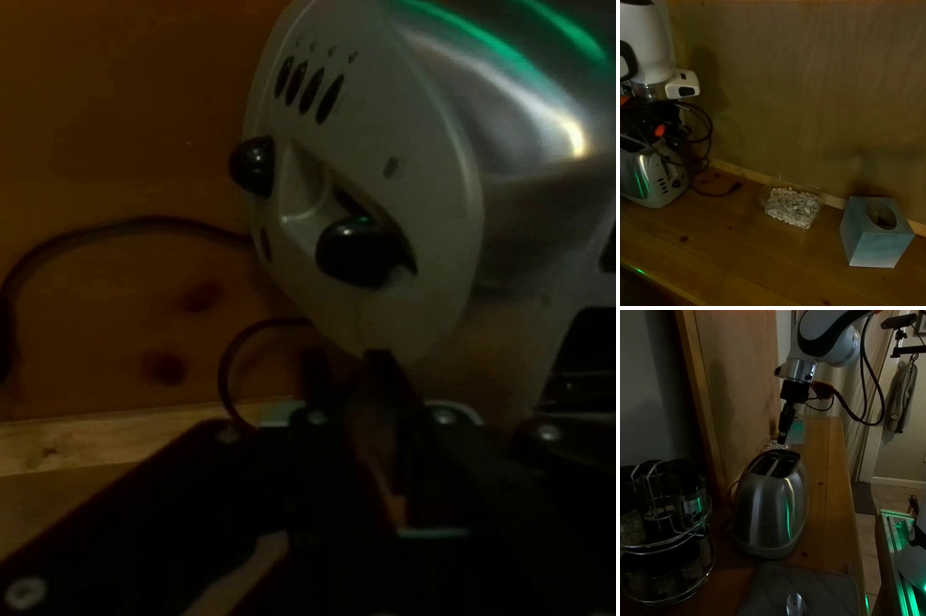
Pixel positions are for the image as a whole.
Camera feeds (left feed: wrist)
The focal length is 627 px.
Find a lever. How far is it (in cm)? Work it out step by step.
Pixel: (360, 252)
Edges: (322, 232), (394, 271)
Span in pixels = √((394 − 322)² + (271 − 232)²) = 82 px
Actual span ≈ 2.3 cm
Depth = focal length × actual span / span in pixels = 627 × 2.3 / 82 = 17.6 cm
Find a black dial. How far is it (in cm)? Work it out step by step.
Pixel: (254, 167)
Edges: (252, 138), (252, 193)
Span in pixels = 193 − 138 = 55 px
Actual span ≈ 2.2 cm
Depth = focal length × actual span / span in pixels = 627 × 2.2 / 55 = 25.1 cm
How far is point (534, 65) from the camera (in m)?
0.170
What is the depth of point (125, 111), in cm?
29.8
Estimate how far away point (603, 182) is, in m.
0.157
